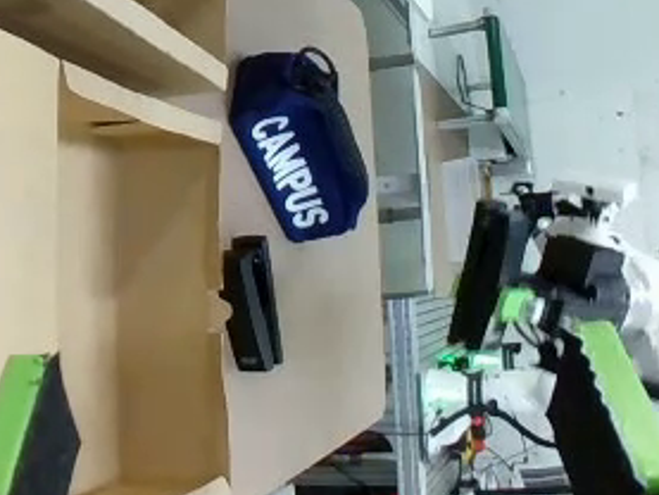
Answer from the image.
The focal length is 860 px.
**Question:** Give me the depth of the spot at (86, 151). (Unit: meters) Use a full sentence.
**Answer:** The depth of the spot at (86, 151) is 0.553 meters.

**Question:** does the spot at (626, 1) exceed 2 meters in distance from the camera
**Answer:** Yes.

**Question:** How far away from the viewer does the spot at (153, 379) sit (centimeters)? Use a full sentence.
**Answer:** The depth of the spot at (153, 379) is 57.1 centimeters.

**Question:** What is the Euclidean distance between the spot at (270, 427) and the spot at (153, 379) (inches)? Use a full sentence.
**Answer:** The straight-line distance between the spot at (270, 427) and the spot at (153, 379) is 10.8 inches.

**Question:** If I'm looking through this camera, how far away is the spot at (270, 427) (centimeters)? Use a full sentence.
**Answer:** The spot at (270, 427) is at a depth of 82.5 centimeters.

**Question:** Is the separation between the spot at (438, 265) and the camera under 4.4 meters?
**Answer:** Yes.

